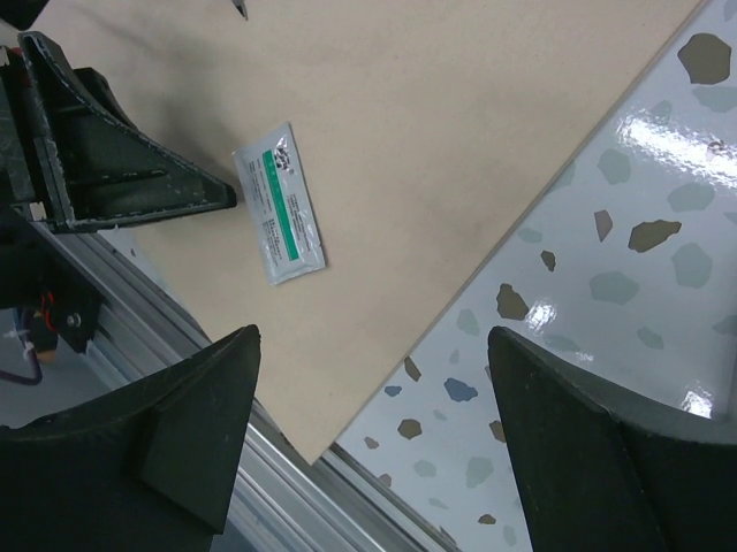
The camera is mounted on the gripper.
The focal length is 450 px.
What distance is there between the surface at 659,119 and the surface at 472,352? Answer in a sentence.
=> The surface at 659,119 and the surface at 472,352 sit about 13.6 cm from each other.
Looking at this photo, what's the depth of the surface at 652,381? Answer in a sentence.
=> Looking through the camera, the surface at 652,381 is about 20.0 cm away.
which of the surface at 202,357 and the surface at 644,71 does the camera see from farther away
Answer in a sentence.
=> For the surface at 202,357 versus the surface at 644,71, the deeper object is the surface at 644,71.
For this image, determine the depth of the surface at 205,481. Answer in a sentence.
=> From where the picture was taken, the surface at 205,481 is about 10.2 cm away.
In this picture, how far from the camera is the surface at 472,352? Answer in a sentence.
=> Measured from the camera, the surface at 472,352 is 24.1 cm away.
